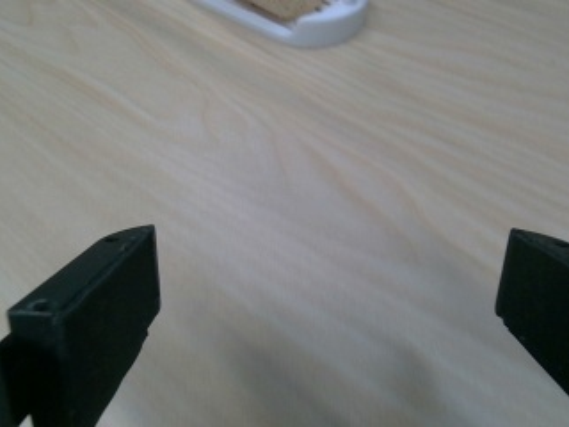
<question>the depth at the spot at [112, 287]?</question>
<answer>Roughly 7.1 cm</answer>
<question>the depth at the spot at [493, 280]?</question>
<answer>Roughly 13.7 cm</answer>
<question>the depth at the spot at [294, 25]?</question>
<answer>Roughly 20.7 cm</answer>
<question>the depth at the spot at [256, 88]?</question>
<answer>Roughly 19.0 cm</answer>
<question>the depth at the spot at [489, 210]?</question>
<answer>Roughly 15.3 cm</answer>
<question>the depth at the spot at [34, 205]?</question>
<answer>Roughly 15.3 cm</answer>
